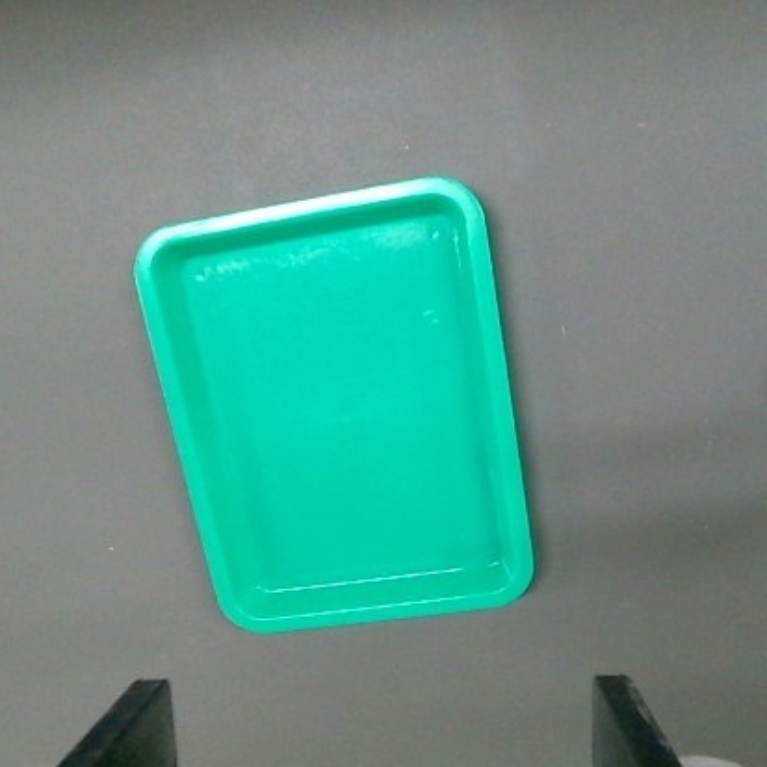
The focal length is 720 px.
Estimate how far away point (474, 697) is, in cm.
64.0
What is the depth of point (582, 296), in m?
0.542
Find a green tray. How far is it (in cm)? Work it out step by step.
Location: (324, 329)
Opposite edges: (302, 202), (376, 619)
Size in the image = √((376 − 302)² + (619 − 202)²) = 424 px
Real size ≈ 33.2 cm
Depth = focal length × real size / size in the image = 720 × 33.2 / 424 = 56.4 cm
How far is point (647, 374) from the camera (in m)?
0.553
